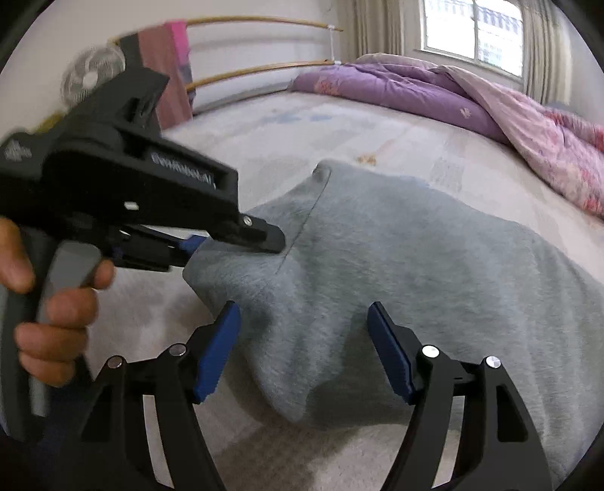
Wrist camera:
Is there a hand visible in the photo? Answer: Yes, at the left edge.
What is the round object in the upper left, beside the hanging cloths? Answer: It is a fan.
distance camera the surface at x=357, y=159 Answer: about 13.3 in
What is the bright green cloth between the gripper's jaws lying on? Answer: The cloth between the jaws is grey, not bright green, and it lies on a bed.
